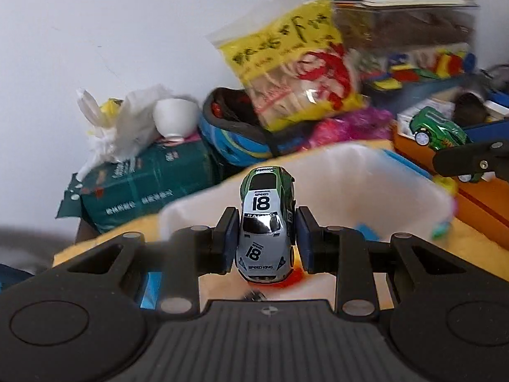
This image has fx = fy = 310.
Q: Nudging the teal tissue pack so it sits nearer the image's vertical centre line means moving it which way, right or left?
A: Right.
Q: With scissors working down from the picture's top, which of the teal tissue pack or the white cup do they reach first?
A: The white cup.
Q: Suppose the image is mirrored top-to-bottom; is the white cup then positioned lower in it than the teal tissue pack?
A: Yes.
